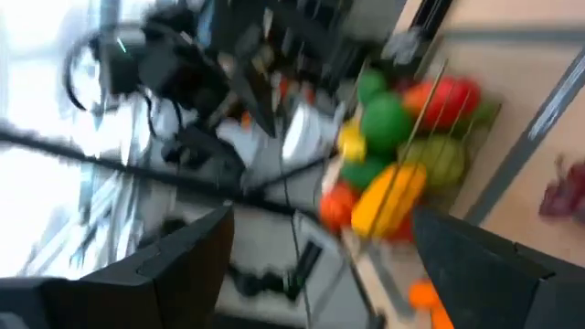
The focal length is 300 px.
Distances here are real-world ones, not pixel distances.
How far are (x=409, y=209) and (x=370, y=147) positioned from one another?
3.70 inches

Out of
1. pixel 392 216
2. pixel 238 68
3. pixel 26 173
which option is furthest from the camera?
pixel 26 173

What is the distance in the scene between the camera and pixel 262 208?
0.66 metres

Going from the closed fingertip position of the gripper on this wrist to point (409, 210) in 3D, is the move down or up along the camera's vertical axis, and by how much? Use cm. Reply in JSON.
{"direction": "down", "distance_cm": 3.7}

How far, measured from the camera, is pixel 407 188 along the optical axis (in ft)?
1.18

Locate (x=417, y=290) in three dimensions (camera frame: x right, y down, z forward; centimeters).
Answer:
(15.1, 15.1, 35.8)

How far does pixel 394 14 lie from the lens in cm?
256.9

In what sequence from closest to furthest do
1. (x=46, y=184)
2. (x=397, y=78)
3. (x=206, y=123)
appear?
(x=206, y=123) < (x=397, y=78) < (x=46, y=184)

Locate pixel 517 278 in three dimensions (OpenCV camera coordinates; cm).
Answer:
(4.7, 2.3, 6.1)

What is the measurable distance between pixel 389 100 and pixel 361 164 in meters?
0.09

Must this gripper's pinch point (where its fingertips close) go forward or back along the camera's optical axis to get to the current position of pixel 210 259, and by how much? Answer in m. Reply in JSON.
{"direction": "back", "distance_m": 0.025}

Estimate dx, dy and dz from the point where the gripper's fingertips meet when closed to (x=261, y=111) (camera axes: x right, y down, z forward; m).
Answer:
(-0.043, -0.074, 0.191)

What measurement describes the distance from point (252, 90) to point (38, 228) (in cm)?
384.6

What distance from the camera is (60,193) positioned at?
326.7cm

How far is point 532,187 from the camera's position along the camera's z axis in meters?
0.31

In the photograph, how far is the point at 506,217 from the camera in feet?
1.07

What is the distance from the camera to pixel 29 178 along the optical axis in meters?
2.85

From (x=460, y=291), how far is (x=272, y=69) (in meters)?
0.31

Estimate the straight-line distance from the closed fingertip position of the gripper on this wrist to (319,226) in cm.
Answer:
58.0

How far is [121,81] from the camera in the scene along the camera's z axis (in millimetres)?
321

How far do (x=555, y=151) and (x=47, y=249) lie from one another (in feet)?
13.68

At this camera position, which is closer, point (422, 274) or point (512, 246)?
point (512, 246)

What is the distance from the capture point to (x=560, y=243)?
27.1 cm

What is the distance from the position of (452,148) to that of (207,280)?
37.6cm

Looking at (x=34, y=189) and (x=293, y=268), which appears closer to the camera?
(x=293, y=268)

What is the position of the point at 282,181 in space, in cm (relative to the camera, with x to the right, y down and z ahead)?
(-2.3, 3.2, 63.6)

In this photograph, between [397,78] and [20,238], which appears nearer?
[397,78]
